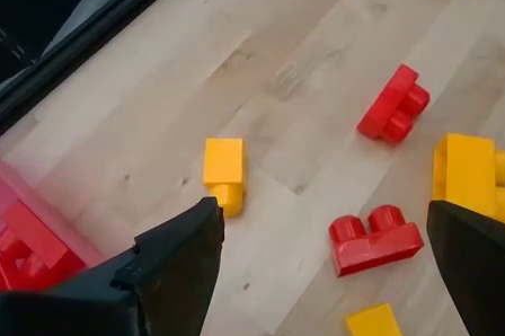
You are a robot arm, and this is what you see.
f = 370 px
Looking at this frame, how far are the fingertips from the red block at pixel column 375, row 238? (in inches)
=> Distance from the fingertips to the red block at pixel column 375, row 238: 6.7 inches.
